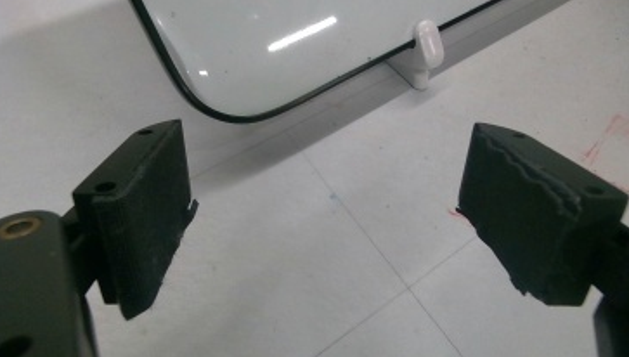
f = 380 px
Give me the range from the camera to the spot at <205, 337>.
The depth is 137 millimeters.
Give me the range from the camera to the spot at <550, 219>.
The depth is 76 millimeters.
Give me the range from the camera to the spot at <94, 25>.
The depth is 215 millimeters.
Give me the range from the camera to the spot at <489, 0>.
The depth is 199 millimeters.
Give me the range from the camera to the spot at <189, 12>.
The depth is 133 millimeters.
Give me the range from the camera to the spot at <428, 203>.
The depth is 170 millimeters.
